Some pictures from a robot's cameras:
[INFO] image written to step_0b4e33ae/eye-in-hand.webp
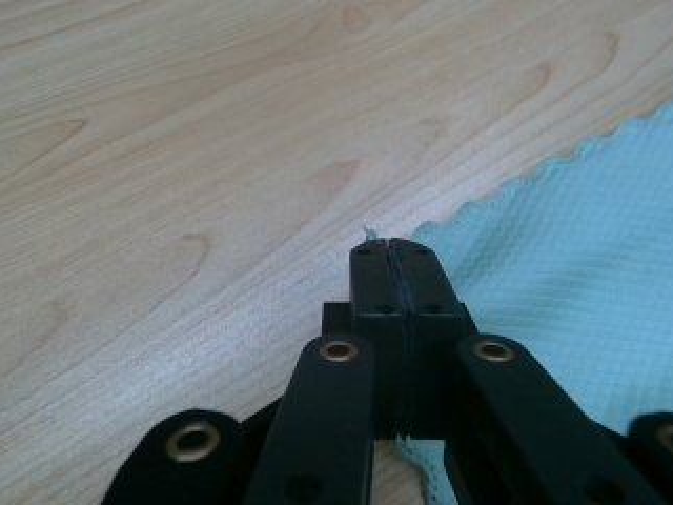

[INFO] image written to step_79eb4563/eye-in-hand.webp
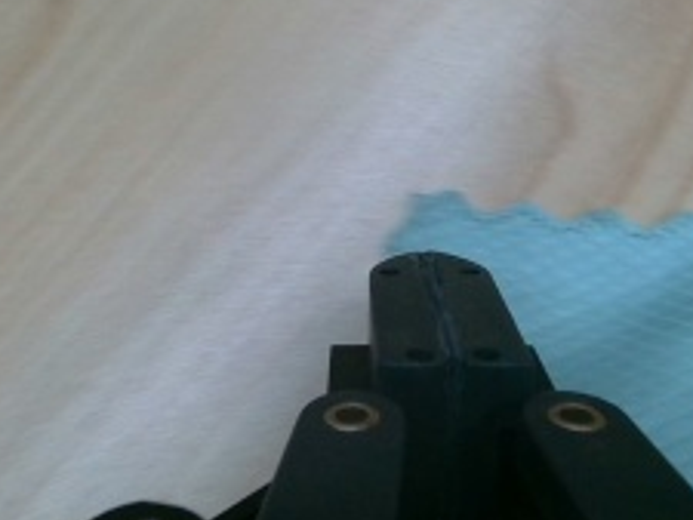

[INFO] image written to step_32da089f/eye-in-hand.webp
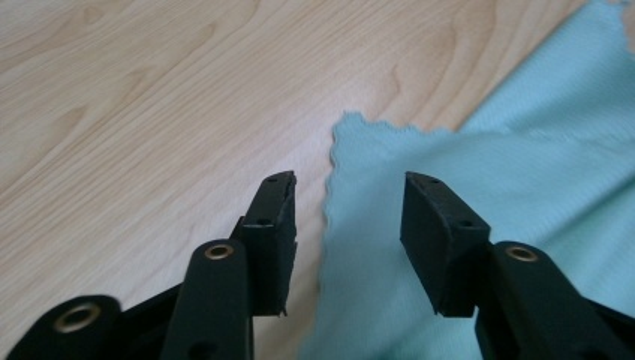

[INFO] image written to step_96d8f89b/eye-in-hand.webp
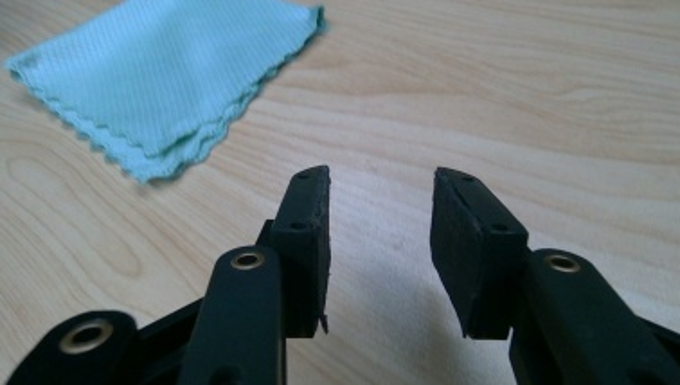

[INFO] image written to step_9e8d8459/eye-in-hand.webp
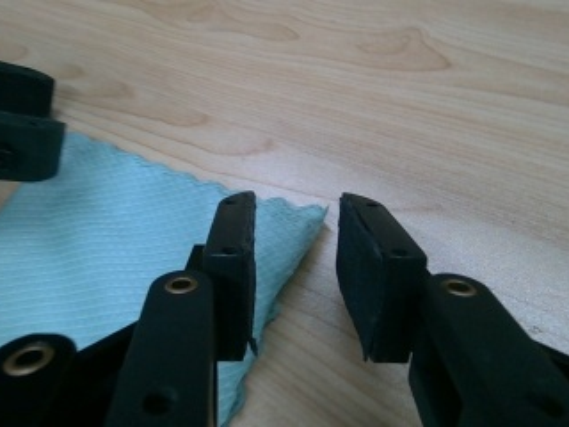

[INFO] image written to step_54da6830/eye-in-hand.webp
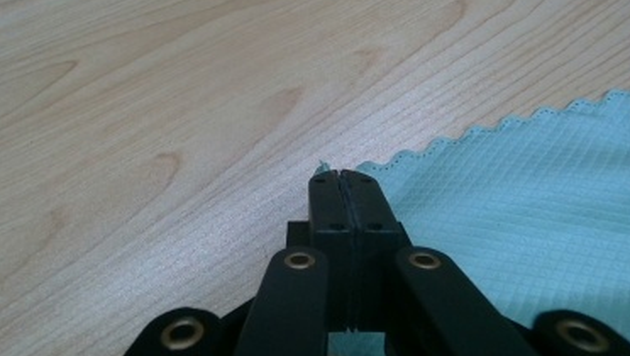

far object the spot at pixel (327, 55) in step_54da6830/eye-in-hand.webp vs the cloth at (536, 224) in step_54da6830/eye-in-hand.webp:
the spot at pixel (327, 55) in step_54da6830/eye-in-hand.webp
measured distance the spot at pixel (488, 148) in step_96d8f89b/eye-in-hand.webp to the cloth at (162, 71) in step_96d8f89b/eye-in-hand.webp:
17.0 centimeters
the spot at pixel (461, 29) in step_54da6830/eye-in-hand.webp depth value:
15.3 centimeters
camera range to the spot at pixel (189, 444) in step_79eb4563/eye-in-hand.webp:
11.8 centimeters
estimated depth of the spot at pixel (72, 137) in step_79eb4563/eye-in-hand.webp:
14.1 centimeters
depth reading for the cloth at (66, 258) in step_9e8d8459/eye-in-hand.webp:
14.4 centimeters
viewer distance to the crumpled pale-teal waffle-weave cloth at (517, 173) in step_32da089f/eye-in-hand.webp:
15.1 centimeters
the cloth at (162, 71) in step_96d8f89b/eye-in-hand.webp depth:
20.9 centimeters
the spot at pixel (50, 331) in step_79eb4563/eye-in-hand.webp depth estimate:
12.8 centimeters
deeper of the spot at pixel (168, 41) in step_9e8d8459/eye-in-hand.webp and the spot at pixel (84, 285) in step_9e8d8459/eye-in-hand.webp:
the spot at pixel (168, 41) in step_9e8d8459/eye-in-hand.webp
